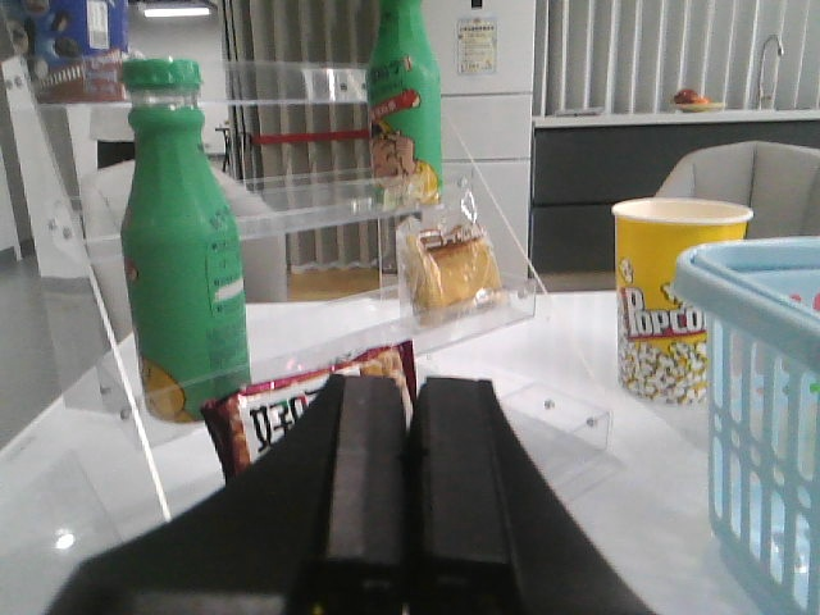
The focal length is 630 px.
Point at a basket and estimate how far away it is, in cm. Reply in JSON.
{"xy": [756, 287], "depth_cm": 31.5}
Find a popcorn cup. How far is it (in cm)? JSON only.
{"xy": [661, 329], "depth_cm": 58.1}
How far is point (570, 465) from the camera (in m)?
0.51
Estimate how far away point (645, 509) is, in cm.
45.0
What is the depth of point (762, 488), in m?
0.34
